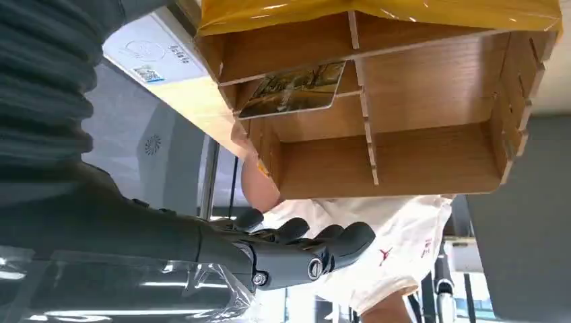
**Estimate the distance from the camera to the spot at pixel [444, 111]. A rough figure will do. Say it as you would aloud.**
Twenty-five centimetres.

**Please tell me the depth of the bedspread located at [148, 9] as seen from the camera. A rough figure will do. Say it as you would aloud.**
Bedspread not found.

